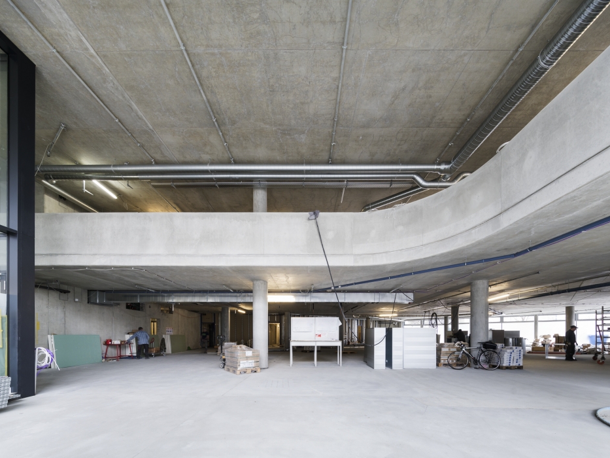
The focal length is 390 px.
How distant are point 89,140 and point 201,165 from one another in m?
3.71

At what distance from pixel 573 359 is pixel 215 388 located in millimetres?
18672

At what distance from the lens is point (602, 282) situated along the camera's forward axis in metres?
17.0

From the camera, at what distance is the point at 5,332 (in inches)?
340

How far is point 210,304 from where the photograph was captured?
85.0ft

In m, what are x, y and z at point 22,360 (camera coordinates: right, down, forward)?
(-6.23, 2.90, 8.91)

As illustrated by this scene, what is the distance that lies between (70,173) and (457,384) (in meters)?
14.8

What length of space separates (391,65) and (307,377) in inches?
360

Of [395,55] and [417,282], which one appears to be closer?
[395,55]

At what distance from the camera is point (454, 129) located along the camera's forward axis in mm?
12420

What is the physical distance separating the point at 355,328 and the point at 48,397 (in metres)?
31.3

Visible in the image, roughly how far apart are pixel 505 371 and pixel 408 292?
650cm

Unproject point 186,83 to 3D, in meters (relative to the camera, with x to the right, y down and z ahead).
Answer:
(-3.09, -3.82, 10.38)

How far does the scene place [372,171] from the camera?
47.1 feet

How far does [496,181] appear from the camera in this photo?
26.3 ft

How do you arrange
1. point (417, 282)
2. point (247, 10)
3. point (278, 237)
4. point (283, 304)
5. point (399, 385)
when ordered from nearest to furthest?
point (247, 10) < point (399, 385) < point (278, 237) < point (417, 282) < point (283, 304)

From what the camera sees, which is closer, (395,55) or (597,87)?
(597,87)

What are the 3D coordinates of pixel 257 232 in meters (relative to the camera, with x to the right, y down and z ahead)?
(-1.46, 0.11, 12.28)

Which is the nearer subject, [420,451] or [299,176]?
[420,451]

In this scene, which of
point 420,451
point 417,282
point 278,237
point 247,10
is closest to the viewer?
point 420,451

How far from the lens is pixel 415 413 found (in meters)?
7.18

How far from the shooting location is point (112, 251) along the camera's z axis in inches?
480

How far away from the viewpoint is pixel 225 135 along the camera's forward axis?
13128 millimetres
